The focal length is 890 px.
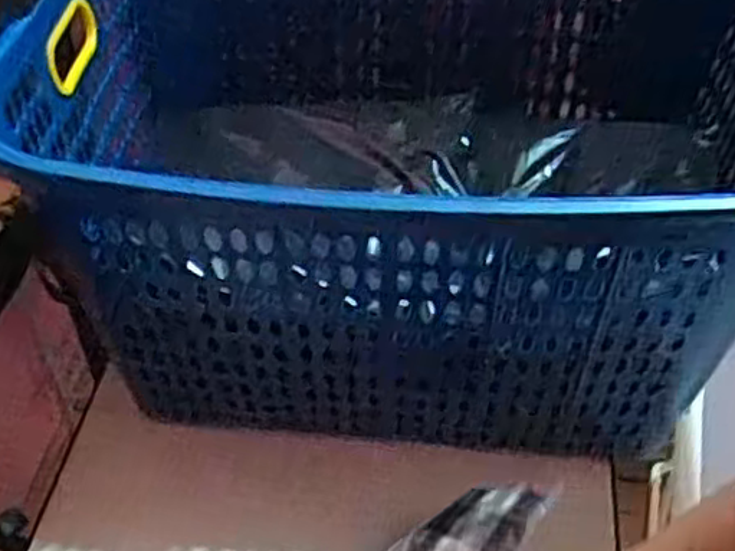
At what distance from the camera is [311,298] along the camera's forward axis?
1.930ft

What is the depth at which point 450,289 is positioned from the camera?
56.9 cm

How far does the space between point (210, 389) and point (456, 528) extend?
0.22m

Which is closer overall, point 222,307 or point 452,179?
point 222,307

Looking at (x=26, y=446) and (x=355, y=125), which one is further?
(x=26, y=446)

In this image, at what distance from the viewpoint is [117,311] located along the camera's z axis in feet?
2.05

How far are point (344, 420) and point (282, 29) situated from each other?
0.39m

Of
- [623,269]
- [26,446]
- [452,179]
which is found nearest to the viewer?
[623,269]

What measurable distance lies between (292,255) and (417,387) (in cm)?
15.8

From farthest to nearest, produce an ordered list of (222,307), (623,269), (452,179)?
1. (452,179)
2. (222,307)
3. (623,269)

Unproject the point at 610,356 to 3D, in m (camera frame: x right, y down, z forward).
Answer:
(0.162, 0.055, 0.608)

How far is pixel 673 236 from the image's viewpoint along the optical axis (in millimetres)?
506

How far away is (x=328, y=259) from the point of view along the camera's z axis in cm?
55.5

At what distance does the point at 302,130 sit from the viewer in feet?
2.38

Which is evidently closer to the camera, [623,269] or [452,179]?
[623,269]

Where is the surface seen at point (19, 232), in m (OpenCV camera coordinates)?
(-0.257, -0.031, 0.650)

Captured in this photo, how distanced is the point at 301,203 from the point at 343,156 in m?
0.21

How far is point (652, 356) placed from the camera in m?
0.60

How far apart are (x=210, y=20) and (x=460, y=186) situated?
305 millimetres

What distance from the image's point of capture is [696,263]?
527mm

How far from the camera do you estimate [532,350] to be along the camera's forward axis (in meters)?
0.61

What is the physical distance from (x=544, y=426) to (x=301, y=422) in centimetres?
19.0

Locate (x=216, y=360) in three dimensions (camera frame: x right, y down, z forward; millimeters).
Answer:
(-112, 63, 654)
